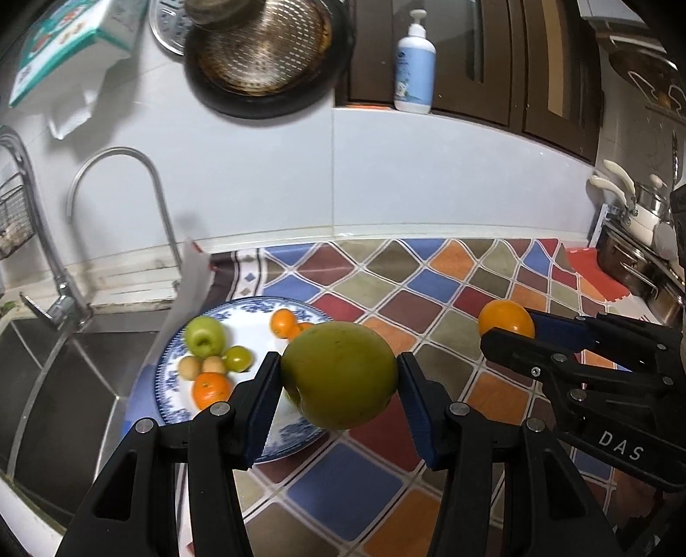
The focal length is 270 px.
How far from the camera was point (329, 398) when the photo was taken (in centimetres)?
9.2

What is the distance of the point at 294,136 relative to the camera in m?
0.339

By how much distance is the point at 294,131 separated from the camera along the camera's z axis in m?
0.335

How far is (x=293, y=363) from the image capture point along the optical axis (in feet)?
0.333

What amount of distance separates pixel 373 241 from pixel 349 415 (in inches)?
13.78

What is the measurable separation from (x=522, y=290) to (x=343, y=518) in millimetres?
429

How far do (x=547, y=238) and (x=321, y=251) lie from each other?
1.691 ft

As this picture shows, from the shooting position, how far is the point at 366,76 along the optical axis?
354 millimetres

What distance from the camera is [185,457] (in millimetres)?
58

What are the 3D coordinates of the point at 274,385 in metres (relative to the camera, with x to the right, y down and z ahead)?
(-0.027, 0.042, 0.097)

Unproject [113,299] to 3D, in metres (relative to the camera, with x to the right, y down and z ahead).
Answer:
(-0.420, 0.034, 0.362)

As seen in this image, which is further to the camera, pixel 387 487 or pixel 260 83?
pixel 260 83

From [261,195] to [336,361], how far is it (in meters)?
0.345

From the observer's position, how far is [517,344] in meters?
0.113

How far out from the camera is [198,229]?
1.277 ft

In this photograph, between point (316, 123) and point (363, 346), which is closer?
point (363, 346)

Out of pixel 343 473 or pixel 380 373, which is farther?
pixel 343 473

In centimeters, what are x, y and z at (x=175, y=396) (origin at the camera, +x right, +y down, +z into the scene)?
(-17.0, 11.8, 21.5)

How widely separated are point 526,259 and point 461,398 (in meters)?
0.378

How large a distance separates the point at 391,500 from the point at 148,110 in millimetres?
546

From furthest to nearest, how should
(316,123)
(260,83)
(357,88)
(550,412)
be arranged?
(357,88), (316,123), (260,83), (550,412)

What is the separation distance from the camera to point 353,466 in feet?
0.601

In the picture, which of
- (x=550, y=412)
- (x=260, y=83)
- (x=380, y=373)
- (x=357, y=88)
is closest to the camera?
(x=380, y=373)
